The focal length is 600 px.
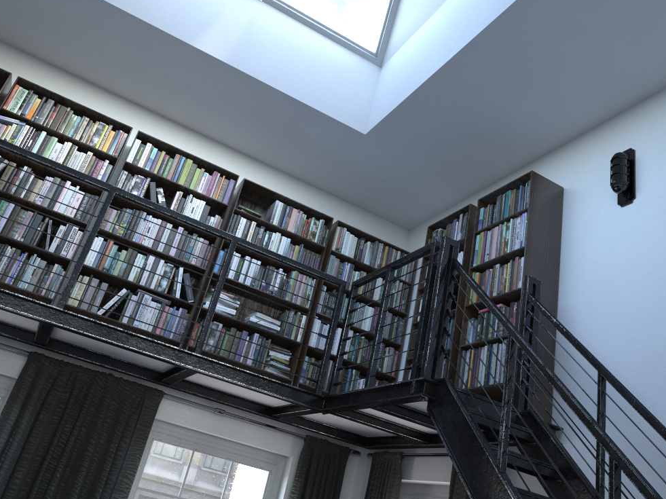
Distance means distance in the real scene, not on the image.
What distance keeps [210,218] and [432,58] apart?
2068mm

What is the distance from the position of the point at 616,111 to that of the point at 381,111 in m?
1.64

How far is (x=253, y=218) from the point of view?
4.91 meters

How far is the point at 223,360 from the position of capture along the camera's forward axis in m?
4.54

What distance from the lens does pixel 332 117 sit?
4.59 metres

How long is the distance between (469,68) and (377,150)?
1.20m

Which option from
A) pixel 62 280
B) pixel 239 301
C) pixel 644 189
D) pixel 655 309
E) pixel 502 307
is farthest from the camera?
pixel 239 301

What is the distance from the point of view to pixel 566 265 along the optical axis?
3811 mm

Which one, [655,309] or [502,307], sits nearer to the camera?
[655,309]

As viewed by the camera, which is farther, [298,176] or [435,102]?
[298,176]

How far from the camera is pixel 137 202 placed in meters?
3.83

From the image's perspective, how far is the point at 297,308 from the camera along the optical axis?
4.91 metres

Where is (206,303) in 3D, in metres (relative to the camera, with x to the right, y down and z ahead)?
(-0.95, 0.41, 4.54)

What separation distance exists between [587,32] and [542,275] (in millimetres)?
1456

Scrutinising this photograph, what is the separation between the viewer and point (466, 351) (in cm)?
397

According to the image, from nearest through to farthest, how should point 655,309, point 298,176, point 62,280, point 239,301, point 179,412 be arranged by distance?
point 655,309 < point 62,280 < point 179,412 < point 239,301 < point 298,176

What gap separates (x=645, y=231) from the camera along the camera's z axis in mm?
3353

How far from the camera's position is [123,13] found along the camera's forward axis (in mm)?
4064

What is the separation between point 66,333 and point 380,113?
2696 millimetres

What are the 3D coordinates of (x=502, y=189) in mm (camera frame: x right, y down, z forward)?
(1208, -427, 4277)

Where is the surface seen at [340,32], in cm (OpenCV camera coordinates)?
(6, -176, 483)

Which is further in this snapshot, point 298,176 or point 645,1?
point 298,176

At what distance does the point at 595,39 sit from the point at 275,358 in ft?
10.1
